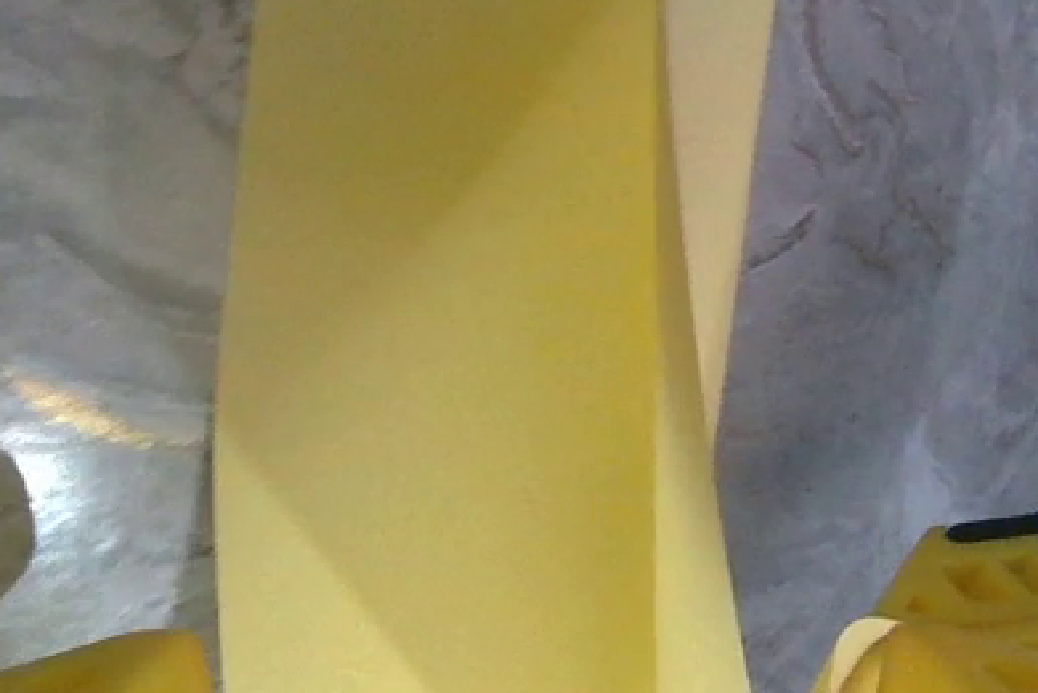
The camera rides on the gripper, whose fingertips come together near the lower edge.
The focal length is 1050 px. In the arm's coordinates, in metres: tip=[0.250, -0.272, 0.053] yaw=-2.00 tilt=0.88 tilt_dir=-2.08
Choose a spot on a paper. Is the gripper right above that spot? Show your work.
Paper: at (410, 686)
Where the gripper would land: (329, 546)
Offset right in the picture ≈ 0.003 m
Offset up in the picture ≈ -0.018 m
Picture right, in the arm's axes = (cos(yaw), sin(yaw)) = (cos(-2.00), sin(-2.00)) = (-0.416, -0.909)
Picture up, in the arm's axes = (-sin(yaw), cos(yaw)) = (0.909, -0.416)
Move = offset right * picture right + offset up * picture up = 0.003 * (-0.416, -0.909) + (-0.018) * (0.909, -0.416) = (-0.018, 0.005) m
New position = tip + move = (0.250, -0.272) + (-0.018, 0.005) = (0.232, -0.267) m
Length of the move = sqrt((-0.018)^2 + 0.005^2) = 0.019 m
Lined up (within 0.02 m)? 0.019 < 0.02, so yes
